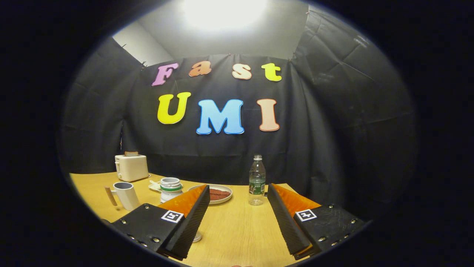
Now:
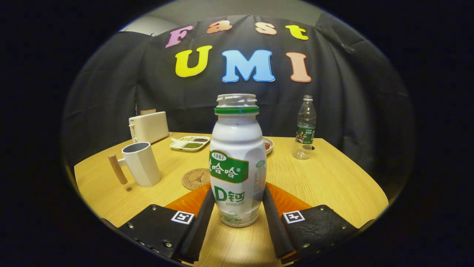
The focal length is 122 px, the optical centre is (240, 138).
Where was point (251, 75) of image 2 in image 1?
[222, 128]
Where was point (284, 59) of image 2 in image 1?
[255, 107]
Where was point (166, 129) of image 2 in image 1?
[146, 171]
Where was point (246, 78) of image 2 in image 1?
[217, 130]
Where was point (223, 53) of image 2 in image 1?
[200, 103]
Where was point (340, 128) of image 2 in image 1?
[308, 169]
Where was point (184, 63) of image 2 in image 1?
[166, 109]
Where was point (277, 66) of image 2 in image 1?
[247, 116]
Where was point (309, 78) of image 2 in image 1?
[276, 126]
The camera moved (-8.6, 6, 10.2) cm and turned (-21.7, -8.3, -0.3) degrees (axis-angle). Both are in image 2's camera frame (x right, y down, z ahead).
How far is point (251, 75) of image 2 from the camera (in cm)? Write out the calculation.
Match in image 1: (222, 128)
Lens distortion: too large to triangulate
Depth ≈ 74.5 cm
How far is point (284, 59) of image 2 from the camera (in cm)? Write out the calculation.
Match in image 1: (255, 107)
Lens distortion: too large to triangulate
Depth ≈ 67.4 cm
